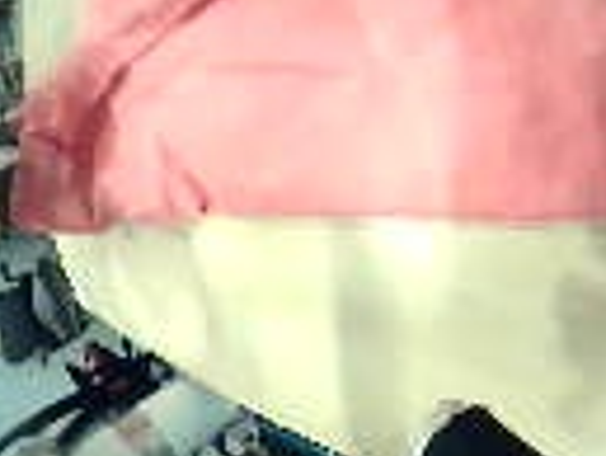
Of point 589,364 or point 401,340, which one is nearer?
point 589,364

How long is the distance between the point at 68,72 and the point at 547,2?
367 mm

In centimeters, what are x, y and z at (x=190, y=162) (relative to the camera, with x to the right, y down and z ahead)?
(-8.4, -5.0, 25.9)

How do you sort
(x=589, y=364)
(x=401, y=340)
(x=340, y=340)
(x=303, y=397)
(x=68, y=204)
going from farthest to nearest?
1. (x=68, y=204)
2. (x=303, y=397)
3. (x=340, y=340)
4. (x=401, y=340)
5. (x=589, y=364)

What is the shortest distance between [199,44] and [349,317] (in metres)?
0.222

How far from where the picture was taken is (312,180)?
214 mm

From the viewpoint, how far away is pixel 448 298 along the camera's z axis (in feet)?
0.615

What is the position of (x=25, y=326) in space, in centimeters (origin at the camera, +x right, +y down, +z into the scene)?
(-166.7, 52.7, 175.0)

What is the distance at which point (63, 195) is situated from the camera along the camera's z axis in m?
0.348

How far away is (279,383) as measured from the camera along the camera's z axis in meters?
0.312

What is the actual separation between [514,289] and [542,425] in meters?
0.096

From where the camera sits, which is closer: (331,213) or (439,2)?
(439,2)

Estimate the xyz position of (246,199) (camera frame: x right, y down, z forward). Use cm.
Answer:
(-4.0, -2.0, 24.8)

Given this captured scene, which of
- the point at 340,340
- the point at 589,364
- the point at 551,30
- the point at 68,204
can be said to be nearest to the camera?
the point at 551,30

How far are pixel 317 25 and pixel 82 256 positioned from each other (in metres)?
0.558

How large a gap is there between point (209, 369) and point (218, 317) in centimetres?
9.5

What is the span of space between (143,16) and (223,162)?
13.6 cm

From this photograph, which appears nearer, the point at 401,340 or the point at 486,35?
the point at 486,35

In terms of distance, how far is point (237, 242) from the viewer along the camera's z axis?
11.33 inches

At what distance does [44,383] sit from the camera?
66.84 inches

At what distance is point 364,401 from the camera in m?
0.251

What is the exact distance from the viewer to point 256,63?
0.709 feet

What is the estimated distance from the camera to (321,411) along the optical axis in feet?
0.943
